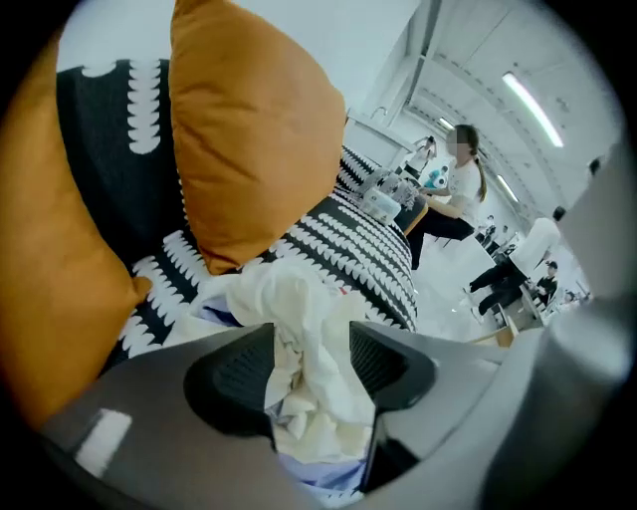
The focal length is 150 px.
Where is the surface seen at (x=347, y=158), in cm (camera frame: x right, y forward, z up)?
(14.2, 61.7, 44.3)

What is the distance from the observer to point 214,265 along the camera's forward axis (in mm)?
195

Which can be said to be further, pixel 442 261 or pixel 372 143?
pixel 442 261

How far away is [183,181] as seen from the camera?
137mm

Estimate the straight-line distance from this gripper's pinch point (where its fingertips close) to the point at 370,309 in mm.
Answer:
193

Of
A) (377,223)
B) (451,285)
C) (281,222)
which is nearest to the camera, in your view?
(281,222)

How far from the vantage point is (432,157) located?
8.728 feet

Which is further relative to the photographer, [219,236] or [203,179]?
[219,236]

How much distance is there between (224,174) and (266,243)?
0.419ft

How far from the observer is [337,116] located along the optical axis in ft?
1.049

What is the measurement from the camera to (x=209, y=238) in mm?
186

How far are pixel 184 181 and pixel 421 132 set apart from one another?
594.9 centimetres

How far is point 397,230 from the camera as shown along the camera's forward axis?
597mm

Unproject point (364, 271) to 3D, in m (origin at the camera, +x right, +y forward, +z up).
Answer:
(0.098, 0.301, -0.034)

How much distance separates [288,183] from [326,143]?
7.19 inches

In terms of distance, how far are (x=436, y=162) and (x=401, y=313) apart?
586.9cm

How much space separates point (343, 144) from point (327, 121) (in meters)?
0.441

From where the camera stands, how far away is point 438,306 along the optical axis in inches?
49.43

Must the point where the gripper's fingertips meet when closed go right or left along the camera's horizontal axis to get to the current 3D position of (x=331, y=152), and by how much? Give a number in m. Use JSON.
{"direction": "right", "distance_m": 0.033}

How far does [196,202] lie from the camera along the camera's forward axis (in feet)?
0.505

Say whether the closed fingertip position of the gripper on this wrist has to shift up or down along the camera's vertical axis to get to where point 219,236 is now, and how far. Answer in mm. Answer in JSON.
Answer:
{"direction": "up", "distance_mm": 79}

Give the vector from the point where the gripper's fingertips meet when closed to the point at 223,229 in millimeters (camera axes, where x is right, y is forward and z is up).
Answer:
(-133, 72, 88)

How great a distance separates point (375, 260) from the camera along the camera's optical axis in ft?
1.244

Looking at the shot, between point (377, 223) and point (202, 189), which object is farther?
point (377, 223)

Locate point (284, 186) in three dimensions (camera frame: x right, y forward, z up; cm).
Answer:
(-5.4, 23.2, 11.2)

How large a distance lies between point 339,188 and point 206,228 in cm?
62.7

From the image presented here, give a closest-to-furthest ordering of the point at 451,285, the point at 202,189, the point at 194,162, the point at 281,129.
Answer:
the point at 194,162 < the point at 202,189 < the point at 281,129 < the point at 451,285
